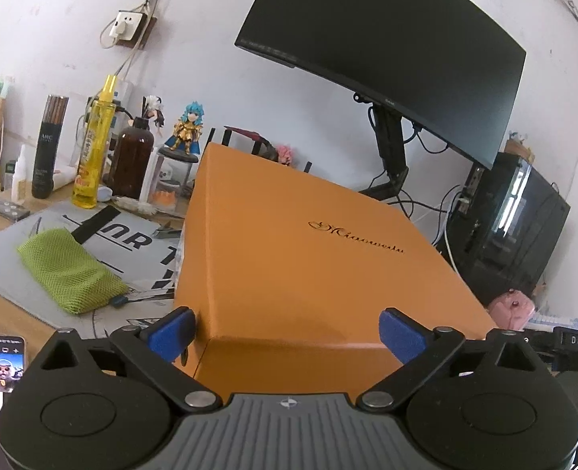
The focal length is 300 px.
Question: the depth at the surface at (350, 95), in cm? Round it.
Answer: The depth is 71 cm.

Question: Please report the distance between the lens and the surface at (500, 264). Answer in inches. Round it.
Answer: Roughly 28 in from the viewpoint.

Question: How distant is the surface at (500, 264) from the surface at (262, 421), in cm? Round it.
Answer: Roughly 92 cm.

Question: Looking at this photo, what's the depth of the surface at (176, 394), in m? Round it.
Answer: About 0.06 m.

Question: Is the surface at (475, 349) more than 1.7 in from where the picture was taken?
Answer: Yes.

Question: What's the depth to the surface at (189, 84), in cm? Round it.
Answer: Depth: 67 cm.

